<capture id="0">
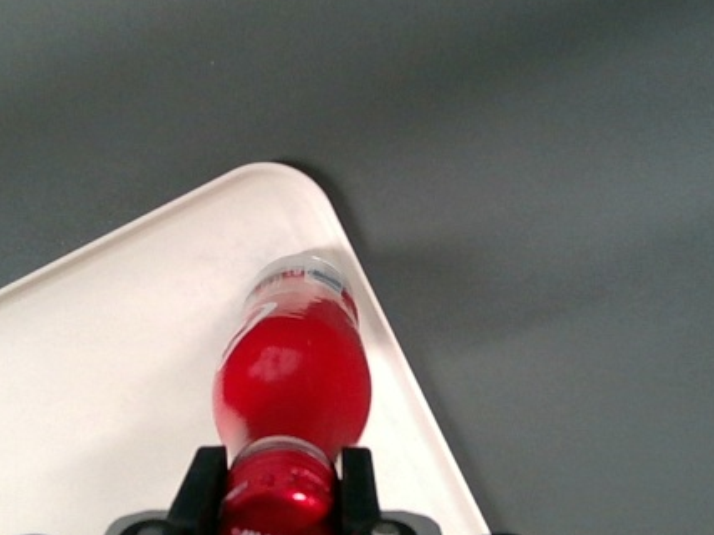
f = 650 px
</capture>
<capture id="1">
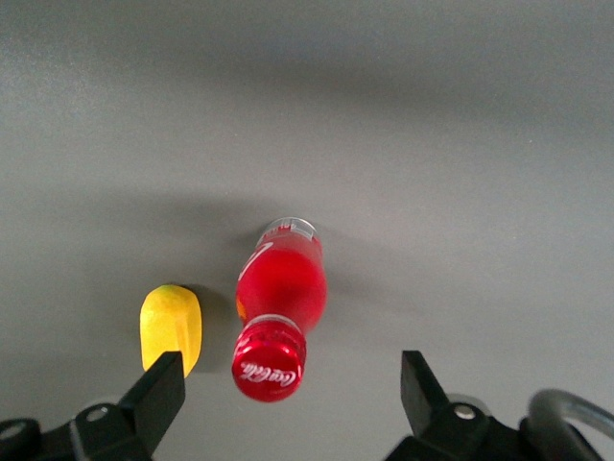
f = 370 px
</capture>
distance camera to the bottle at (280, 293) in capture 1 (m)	0.170
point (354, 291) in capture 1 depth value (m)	0.317
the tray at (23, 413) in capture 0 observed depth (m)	0.322
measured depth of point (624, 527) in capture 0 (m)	0.340
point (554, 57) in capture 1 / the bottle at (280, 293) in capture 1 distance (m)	0.285
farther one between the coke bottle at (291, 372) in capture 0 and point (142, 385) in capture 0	point (142, 385) in capture 0
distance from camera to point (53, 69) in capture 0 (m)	0.300
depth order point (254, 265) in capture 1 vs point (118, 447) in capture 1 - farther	point (254, 265) in capture 1
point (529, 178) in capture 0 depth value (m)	0.314
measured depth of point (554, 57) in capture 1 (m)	0.285
